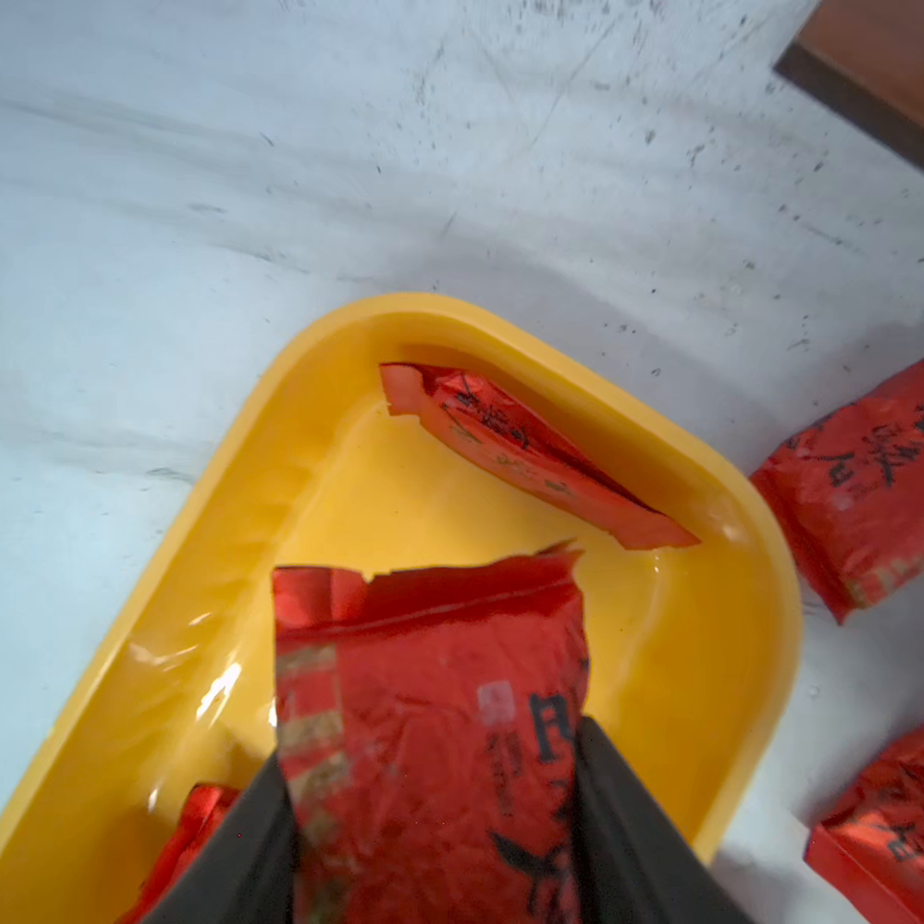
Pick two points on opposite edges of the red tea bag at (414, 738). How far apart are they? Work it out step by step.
Actual size: about 4.4 cm
Edges: (278, 741), (575, 735)
Size in the image = sqrt((575 - 278)^2 + (741 - 735)^2) = 297 px
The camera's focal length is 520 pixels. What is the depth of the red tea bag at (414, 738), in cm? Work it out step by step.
Depth = focal length * actual size / size in the image = 520 * 4.4 / 297 = 7.7 cm
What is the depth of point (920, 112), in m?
0.197
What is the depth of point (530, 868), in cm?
7.1
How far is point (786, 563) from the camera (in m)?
0.137
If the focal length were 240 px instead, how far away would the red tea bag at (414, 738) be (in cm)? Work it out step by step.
Depth = focal length * actual size / size in the image = 240 * 4.4 / 297 = 3.6 cm
